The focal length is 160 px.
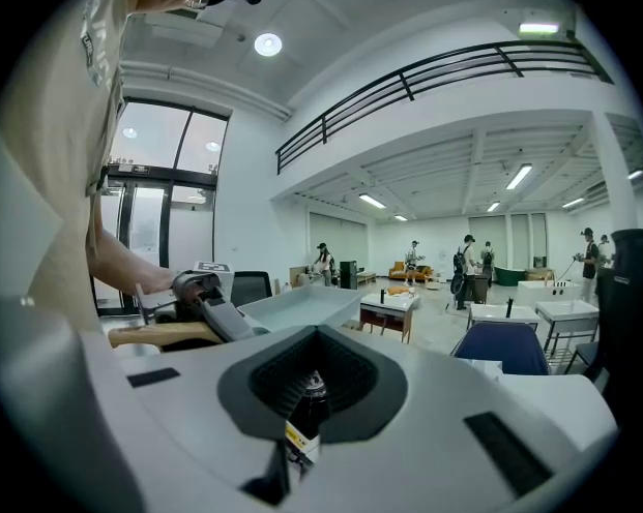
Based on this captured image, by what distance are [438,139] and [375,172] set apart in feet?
4.369

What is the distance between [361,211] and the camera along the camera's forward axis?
557.7 cm

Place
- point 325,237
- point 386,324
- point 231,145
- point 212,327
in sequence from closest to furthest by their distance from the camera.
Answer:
point 212,327
point 386,324
point 231,145
point 325,237

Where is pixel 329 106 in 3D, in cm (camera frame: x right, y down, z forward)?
(17.8, -290.4, 227.3)

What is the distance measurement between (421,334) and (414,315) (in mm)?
725

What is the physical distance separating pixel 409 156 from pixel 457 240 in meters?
4.245

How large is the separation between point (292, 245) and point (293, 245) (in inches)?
1.32

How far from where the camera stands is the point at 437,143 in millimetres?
1576

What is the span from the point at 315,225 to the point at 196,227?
296.7cm

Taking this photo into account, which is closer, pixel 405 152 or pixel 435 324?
pixel 405 152

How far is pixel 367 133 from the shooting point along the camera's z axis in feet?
5.254

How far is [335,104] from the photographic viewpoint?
198.6cm

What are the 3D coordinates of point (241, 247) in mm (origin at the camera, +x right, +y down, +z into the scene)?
(-1644, -173, 2996)

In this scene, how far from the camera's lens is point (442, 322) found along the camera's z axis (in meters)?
2.377

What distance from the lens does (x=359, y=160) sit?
1926 millimetres

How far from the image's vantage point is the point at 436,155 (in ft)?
6.129

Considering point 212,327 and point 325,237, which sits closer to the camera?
point 212,327

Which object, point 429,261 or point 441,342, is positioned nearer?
point 441,342

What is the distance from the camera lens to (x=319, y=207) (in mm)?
4413

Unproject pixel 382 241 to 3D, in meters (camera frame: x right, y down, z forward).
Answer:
(2.591, -0.624, 6.353)

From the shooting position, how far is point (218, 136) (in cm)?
258.8

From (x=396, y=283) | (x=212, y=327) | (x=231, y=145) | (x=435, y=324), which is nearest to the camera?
(x=212, y=327)

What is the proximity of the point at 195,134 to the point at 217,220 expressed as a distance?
2.076m
